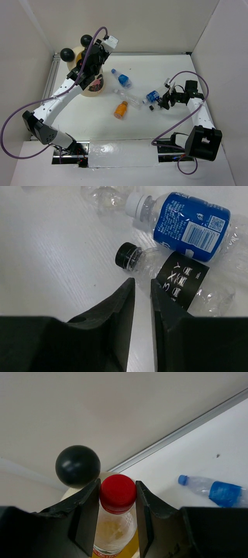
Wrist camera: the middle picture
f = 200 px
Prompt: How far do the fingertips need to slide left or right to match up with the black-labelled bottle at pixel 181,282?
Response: 3.7 centimeters to the right

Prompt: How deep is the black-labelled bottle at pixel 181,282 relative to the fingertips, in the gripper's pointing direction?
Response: Approx. 2.9 centimeters

